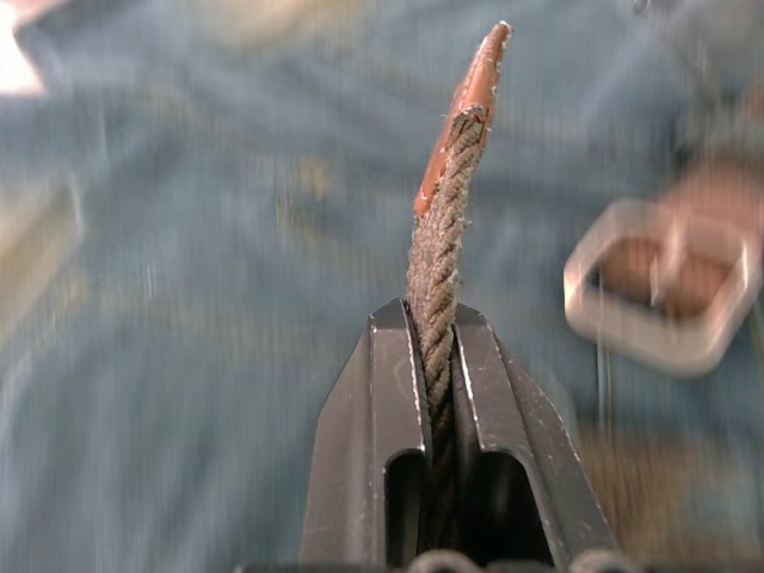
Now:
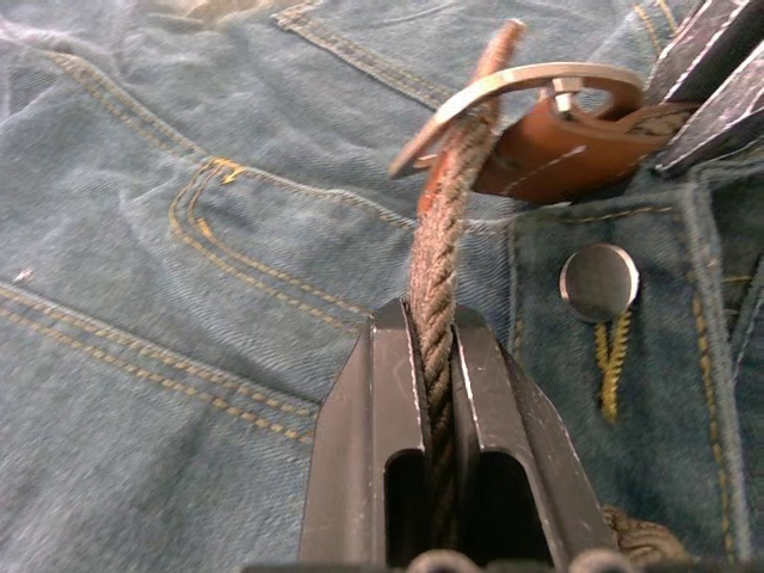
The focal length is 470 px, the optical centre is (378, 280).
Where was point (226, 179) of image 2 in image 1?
[315, 194]
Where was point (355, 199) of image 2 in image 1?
hidden
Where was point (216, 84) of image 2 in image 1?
[281, 111]
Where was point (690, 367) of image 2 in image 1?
moved
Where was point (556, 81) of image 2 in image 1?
moved
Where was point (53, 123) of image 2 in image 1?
[149, 156]
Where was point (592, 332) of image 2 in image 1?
moved
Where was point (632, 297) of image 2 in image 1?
moved
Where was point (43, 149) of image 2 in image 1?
[146, 179]
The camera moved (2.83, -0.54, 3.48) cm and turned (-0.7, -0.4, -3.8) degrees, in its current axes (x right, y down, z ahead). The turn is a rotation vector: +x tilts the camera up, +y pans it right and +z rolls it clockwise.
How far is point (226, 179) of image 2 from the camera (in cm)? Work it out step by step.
Match in image 1: (315, 194)
Lens distortion: small
Without the rotation = (315, 194) rotated by (0.7, 0.4, 3.8) degrees = (324, 184)
Shift in x = 324 - 226 = 98 px
Pixels from centre = 324 - 378 = -54 px
Depth = (focal length * move right - pixels from centre * move ahead) / shift = (470 * 2.83 - (-54) * 3.48) / 98 = (1330.1 - (-187.92)) / 98 = 1518.02 / 98 = 15.5 cm
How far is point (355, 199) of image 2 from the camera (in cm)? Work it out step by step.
Match in image 1: hidden, so can't triangulate
Estimated depth ~ 13.8 cm
